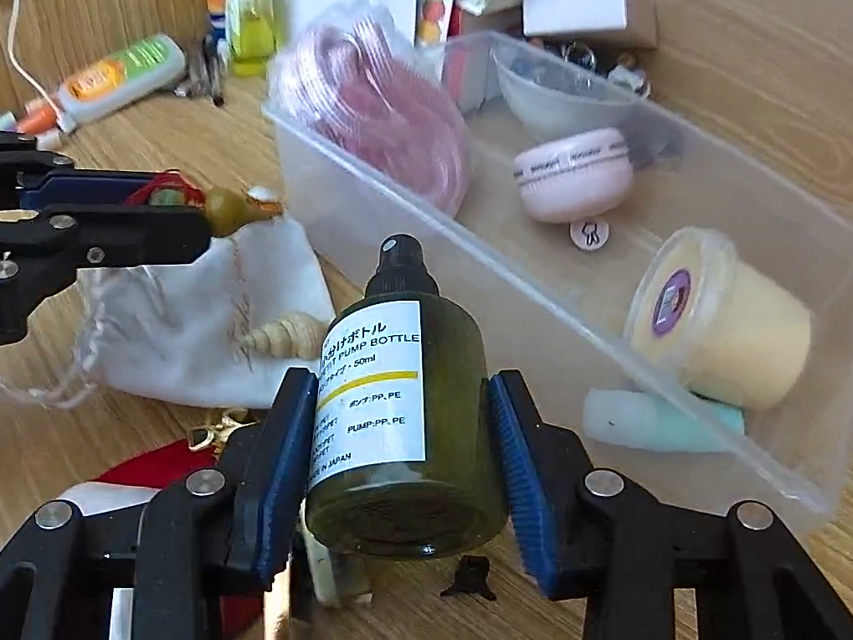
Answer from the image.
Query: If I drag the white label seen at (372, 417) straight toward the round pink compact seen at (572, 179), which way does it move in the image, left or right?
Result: right
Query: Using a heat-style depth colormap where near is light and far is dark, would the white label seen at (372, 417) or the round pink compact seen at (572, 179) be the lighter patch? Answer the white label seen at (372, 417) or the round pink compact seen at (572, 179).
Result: the white label
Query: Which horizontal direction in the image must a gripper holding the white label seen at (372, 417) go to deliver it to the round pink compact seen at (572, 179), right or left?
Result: right
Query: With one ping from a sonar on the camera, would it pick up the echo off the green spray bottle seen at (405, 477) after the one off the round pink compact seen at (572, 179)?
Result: no
